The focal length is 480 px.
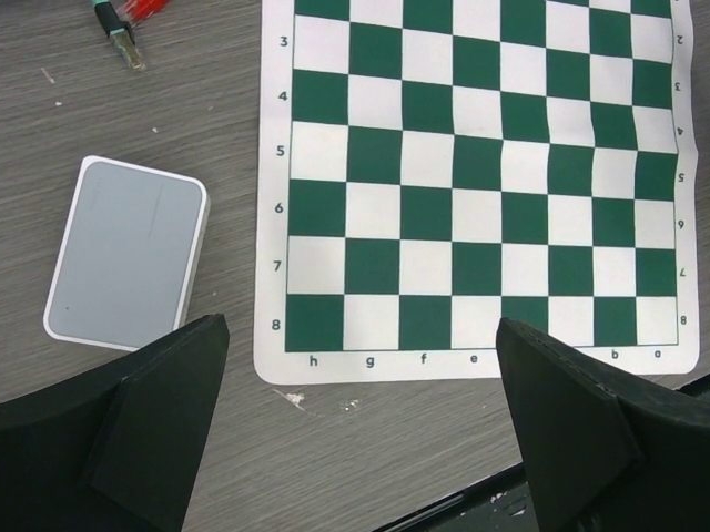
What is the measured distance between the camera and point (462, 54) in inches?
13.28

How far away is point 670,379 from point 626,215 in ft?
0.43

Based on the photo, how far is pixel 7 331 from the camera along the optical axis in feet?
0.91

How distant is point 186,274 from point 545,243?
9.56 inches

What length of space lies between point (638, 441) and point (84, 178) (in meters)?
0.29

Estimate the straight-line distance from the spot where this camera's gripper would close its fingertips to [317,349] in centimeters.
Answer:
16.4

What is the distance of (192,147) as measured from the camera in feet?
0.99

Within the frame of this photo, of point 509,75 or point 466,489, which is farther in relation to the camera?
point 509,75

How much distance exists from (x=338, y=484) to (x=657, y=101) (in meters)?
0.37

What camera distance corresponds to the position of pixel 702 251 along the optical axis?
36.8 cm

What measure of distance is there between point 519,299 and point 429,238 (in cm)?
7.9

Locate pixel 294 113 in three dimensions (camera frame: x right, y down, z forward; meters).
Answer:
(-0.039, -0.099, 0.313)

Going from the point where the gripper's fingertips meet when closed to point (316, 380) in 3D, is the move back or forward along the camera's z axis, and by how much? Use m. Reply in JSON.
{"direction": "forward", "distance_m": 0.157}

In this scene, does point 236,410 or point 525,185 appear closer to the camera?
point 236,410

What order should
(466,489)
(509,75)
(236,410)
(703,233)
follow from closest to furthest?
(236,410)
(466,489)
(509,75)
(703,233)

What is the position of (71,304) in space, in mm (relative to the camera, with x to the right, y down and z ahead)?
(-154, 21, 263)

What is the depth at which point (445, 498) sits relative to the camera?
12.55 inches

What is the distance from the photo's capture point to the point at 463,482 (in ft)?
1.05

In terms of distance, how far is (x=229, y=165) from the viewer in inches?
12.01

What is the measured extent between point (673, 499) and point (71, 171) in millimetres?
321

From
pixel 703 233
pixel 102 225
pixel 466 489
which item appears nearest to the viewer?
pixel 102 225

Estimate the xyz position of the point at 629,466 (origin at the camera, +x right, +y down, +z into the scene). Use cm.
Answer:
(4.3, 3.1, 7.3)

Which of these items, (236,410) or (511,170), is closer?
(236,410)

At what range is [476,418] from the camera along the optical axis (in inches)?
12.81

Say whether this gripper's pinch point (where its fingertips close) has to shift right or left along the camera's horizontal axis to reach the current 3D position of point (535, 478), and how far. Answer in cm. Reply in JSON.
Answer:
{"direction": "right", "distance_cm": 4.2}

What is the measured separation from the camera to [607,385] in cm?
8.7

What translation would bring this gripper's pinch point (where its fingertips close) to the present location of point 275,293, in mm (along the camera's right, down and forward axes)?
(-51, -2, 155)
